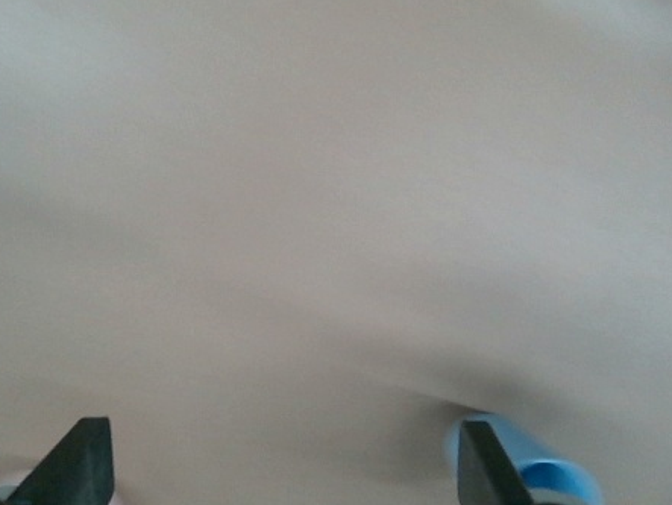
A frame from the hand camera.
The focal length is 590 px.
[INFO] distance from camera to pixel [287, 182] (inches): 17.8
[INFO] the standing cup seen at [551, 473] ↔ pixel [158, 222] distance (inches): 13.2
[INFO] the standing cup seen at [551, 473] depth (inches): 16.1
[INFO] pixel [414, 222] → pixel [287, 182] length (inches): 4.1
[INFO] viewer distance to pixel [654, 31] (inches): 18.3
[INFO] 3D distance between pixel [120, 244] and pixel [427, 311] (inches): 9.7
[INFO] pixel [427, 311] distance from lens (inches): 18.8
